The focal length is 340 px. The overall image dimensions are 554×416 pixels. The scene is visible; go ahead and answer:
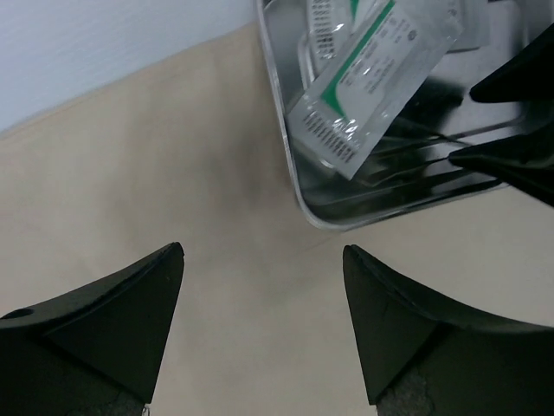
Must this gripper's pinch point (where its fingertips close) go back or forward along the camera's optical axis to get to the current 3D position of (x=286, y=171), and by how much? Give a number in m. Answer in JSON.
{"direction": "forward", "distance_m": 0.092}

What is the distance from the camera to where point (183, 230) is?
9.34 inches

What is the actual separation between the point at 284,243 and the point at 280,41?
13.9 centimetres

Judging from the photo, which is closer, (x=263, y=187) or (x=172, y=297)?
(x=172, y=297)

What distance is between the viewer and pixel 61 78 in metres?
0.21

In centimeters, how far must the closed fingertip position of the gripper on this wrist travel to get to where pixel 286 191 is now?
10.1

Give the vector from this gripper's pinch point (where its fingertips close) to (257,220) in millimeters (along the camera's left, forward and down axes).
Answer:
(8, 95, -11)

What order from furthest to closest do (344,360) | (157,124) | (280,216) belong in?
1. (344,360)
2. (280,216)
3. (157,124)

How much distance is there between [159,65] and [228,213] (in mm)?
106

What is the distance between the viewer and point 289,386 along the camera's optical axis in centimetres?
27.2

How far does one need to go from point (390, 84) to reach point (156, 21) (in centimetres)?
16.2

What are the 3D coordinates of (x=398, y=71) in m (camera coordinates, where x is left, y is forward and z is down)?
(-0.086, 0.236, -0.098)

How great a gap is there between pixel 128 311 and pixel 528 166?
20.8 centimetres

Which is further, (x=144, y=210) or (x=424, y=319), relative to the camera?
(x=144, y=210)

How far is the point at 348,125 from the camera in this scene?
0.24 m

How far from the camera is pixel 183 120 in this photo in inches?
8.85

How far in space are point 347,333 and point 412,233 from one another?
0.311ft

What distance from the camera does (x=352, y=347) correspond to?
10.85 inches

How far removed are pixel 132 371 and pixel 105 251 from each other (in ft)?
0.51

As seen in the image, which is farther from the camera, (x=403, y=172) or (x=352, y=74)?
(x=403, y=172)

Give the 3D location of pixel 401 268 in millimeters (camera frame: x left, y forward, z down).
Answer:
(-101, 271, 45)

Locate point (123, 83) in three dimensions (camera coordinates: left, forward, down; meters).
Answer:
(0.097, 0.215, -0.082)

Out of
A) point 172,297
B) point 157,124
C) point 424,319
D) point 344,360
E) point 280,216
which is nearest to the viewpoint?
point 424,319

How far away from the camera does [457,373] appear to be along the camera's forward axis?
0.06 meters

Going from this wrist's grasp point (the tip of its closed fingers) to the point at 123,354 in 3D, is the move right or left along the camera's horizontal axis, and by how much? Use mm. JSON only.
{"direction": "left", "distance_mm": 36}

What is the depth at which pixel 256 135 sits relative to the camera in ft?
0.77

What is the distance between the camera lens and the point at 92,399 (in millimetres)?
77
